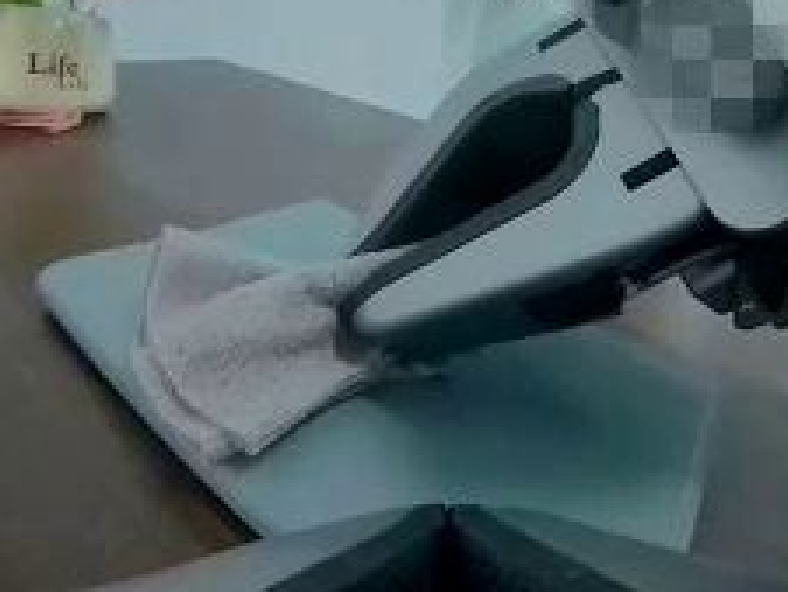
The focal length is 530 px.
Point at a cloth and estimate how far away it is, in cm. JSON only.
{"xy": [243, 348], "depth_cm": 14.0}
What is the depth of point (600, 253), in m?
0.117
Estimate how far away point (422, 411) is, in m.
0.161
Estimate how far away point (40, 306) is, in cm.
17.4
